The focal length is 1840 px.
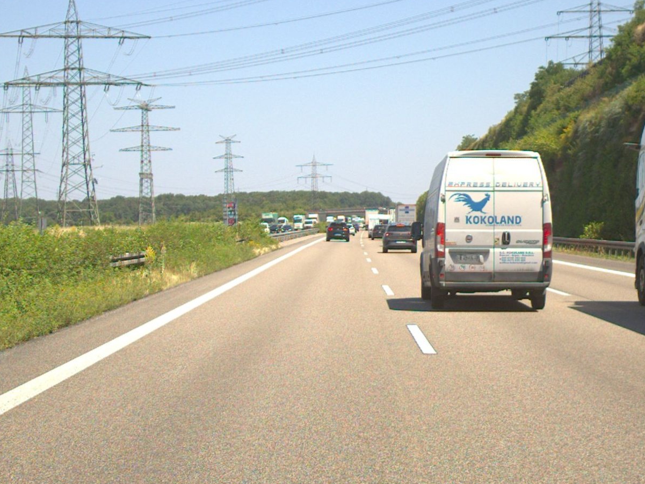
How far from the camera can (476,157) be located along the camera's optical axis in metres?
30.1

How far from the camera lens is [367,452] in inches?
488

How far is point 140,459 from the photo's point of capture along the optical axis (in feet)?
38.5

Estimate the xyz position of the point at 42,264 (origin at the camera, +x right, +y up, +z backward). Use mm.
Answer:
(-4705, -375, -30935)

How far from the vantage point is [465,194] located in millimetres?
30012

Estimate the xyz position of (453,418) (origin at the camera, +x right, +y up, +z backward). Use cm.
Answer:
(101, -136, -1427)

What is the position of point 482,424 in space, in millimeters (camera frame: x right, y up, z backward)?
(1207, -1365, -13881)

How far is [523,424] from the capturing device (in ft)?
45.6

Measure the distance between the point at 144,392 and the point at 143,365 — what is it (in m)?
3.10

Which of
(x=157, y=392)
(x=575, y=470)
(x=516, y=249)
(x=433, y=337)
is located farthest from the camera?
(x=516, y=249)

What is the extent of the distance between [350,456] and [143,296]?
911 inches

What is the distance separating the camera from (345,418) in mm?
14245

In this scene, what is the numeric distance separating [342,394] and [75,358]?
190 inches

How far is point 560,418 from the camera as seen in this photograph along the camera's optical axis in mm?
14366

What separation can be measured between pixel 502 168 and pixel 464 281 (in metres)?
1.94

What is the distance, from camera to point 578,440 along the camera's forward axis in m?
12.9

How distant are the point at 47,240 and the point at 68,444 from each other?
20.0 metres

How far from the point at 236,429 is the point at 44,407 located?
2.41 meters

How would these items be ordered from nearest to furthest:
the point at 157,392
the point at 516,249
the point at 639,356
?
1. the point at 157,392
2. the point at 639,356
3. the point at 516,249

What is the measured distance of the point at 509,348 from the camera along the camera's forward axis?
22.2 metres

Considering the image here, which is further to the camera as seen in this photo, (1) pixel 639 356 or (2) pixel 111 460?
(1) pixel 639 356

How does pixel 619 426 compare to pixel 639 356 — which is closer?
pixel 619 426

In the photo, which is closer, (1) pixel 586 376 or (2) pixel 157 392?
(2) pixel 157 392
